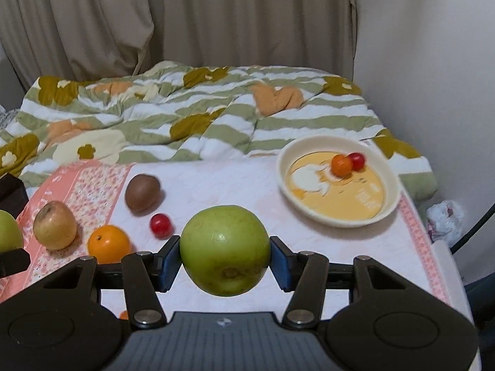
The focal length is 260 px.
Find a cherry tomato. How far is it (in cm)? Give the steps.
Position in the image: (160, 223)
Opposite edges: (150, 229), (171, 222)
Apparent span = √((171 - 150)² + (229 - 222)²) = 22 px
Actual span ≈ 3.0 cm
Depth = focal length × actual span / apparent span = 260 × 3.0 / 22 = 35.5 cm
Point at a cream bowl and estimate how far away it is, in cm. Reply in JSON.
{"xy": [321, 143], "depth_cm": 43.7}
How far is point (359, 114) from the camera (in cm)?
85.0
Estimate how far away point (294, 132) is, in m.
0.837
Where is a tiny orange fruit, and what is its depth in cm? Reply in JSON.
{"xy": [342, 165], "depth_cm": 38.0}
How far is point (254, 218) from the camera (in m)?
0.127
